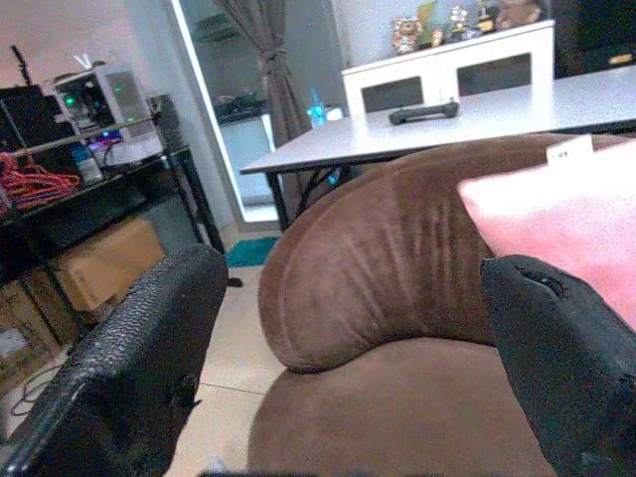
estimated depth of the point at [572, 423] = 0.067m.
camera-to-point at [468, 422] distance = 0.595m.
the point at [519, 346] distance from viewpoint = 0.083m.
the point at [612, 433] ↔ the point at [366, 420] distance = 0.630m.
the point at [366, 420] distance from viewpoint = 0.639m.
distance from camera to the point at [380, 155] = 0.933m.
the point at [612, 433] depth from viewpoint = 0.065m.
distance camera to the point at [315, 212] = 0.821m.
